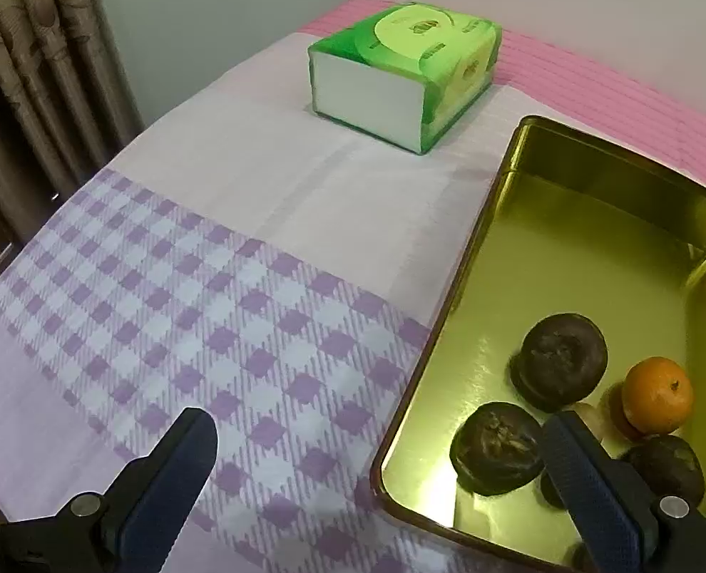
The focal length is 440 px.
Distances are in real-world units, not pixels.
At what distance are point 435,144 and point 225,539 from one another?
269mm

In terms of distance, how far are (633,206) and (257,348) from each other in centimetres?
25.0

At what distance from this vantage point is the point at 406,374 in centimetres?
19.6

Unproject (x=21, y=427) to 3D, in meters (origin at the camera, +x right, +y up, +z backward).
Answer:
(-0.184, -0.076, -0.181)

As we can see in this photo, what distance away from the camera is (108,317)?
22.1 cm

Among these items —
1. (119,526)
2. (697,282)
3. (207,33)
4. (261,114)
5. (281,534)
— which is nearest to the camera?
(119,526)

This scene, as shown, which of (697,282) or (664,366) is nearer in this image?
(664,366)

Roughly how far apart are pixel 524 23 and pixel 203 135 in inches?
14.27

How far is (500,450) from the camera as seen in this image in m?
0.157

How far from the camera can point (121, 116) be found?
91.9cm

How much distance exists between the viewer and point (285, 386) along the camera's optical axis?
0.194 meters

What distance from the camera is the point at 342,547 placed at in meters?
0.157

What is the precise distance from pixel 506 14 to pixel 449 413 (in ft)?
1.445

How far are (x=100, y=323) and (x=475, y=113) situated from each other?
0.299m

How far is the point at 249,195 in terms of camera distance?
266mm

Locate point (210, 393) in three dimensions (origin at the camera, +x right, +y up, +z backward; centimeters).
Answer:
(-6.7, -5.0, -19.4)

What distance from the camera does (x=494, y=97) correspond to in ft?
1.075

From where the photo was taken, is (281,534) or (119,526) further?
(281,534)

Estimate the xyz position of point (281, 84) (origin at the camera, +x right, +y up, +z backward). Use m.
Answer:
(-0.063, 0.172, -0.344)

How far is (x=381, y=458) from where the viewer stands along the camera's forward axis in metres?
0.135

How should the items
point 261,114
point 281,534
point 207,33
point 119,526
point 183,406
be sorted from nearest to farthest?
point 119,526
point 281,534
point 183,406
point 261,114
point 207,33

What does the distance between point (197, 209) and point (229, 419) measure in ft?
0.454

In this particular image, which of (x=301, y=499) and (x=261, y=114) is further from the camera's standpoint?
(x=261, y=114)
